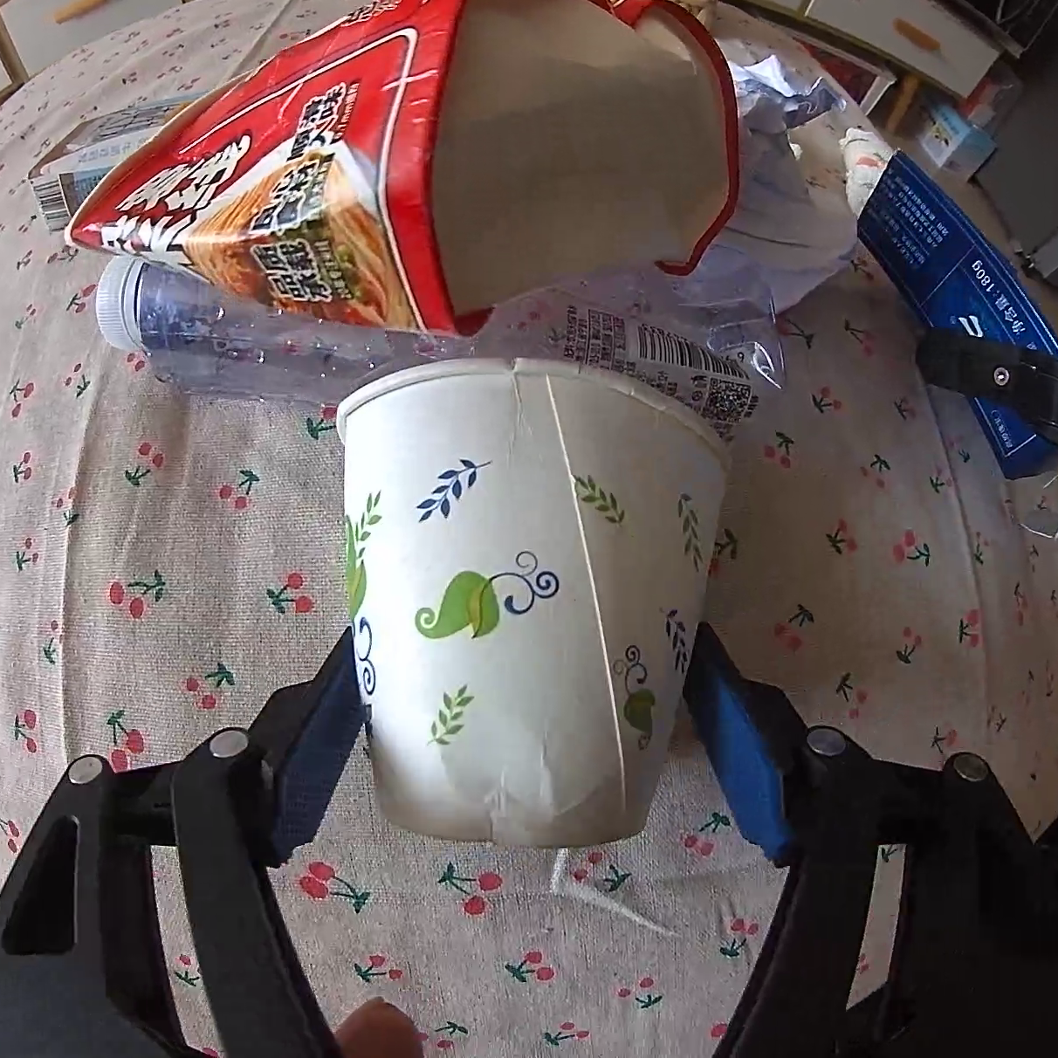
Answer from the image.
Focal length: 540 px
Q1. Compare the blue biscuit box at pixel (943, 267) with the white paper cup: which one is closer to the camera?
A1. the white paper cup

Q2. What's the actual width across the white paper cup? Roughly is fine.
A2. roughly 6 cm

